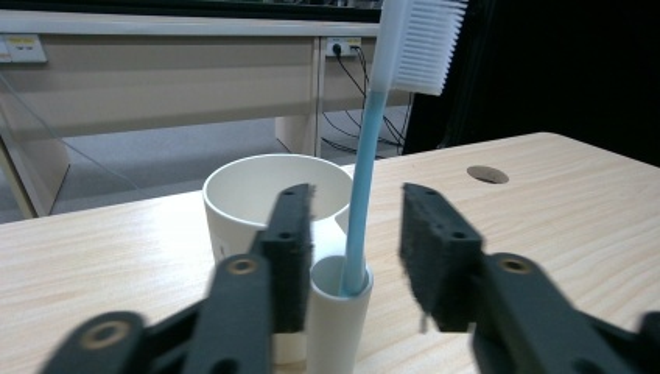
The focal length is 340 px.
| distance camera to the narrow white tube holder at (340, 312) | 3.5 in. |
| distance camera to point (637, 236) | 12.5 in. |
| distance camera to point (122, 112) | 50.7 in. |
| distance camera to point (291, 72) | 59.4 in. |
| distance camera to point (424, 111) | 57.6 in. |
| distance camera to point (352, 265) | 3.4 in. |
